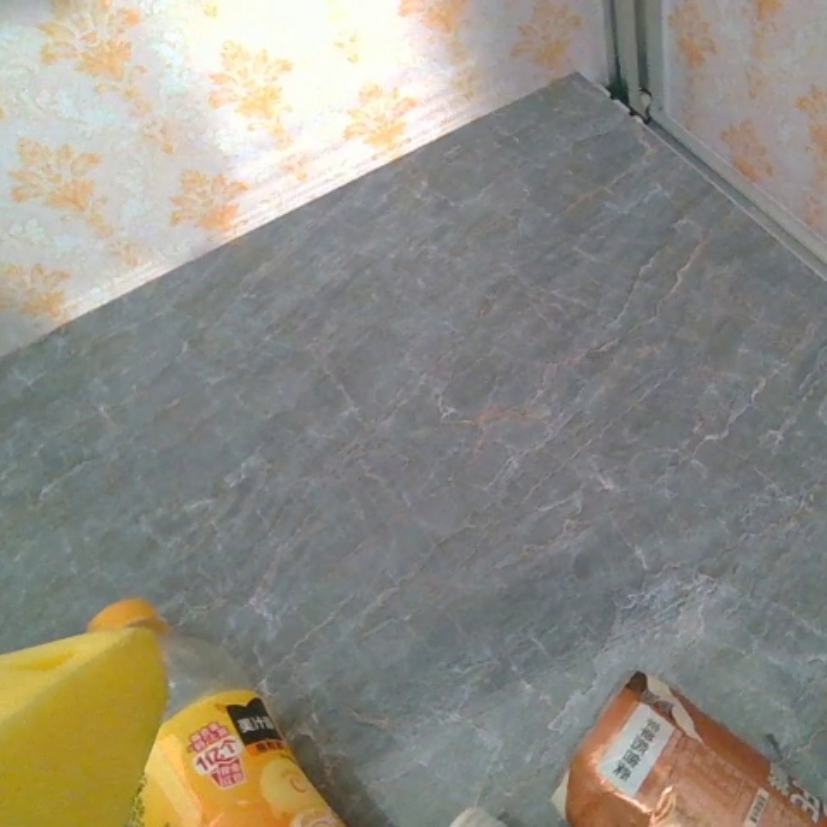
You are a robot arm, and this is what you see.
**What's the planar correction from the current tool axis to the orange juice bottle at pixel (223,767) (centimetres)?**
left by 10.2 cm; down by 15.7 cm

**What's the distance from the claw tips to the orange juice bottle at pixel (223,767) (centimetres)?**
roughly 21.1 cm

